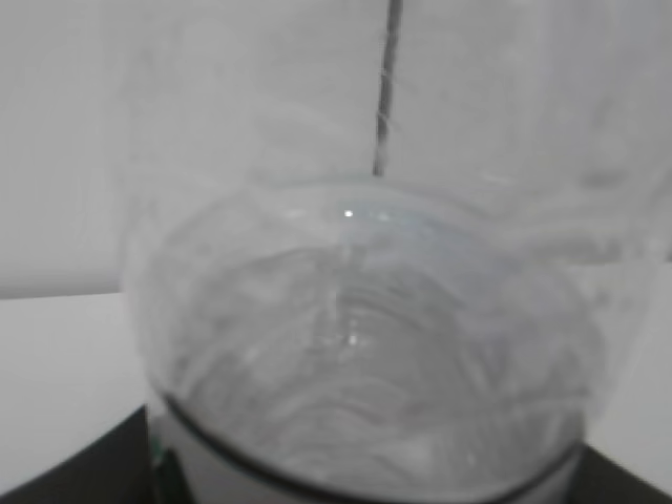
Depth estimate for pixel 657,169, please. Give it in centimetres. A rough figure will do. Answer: 33 centimetres
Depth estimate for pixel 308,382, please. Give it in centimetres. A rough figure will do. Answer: 22 centimetres
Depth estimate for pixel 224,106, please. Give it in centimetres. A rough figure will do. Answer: 27 centimetres
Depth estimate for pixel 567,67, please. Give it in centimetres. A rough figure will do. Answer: 29 centimetres
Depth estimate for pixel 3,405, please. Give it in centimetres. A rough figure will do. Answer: 21 centimetres
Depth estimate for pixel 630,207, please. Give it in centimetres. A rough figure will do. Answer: 34 centimetres
